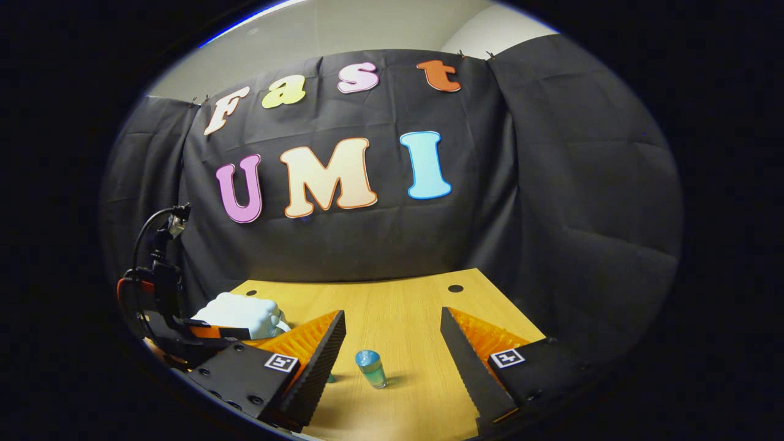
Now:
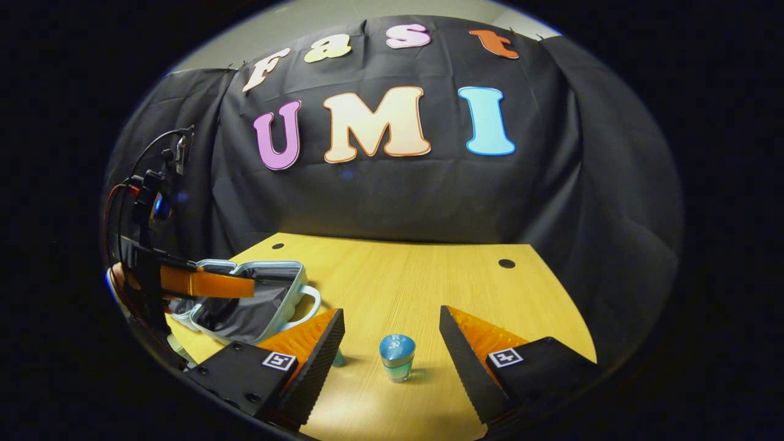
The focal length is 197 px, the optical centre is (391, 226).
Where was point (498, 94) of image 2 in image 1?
[436, 136]
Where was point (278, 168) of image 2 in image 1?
[243, 221]
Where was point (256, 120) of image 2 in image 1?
[219, 171]
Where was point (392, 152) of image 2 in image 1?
[344, 205]
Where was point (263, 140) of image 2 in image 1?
[227, 193]
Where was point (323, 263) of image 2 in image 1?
[296, 304]
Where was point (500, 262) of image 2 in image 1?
[449, 288]
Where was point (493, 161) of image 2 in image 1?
[432, 203]
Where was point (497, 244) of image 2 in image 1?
[446, 273]
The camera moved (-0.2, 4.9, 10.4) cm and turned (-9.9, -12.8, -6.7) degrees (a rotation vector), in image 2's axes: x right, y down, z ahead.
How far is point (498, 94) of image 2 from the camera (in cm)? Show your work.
Match in image 1: (436, 136)
Lens distortion: too large to triangulate
Depth by eye ≈ 48.6 cm
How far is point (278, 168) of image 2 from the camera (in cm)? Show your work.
Match in image 1: (243, 221)
Lens distortion: too large to triangulate
Depth by eye ≈ 68.4 cm
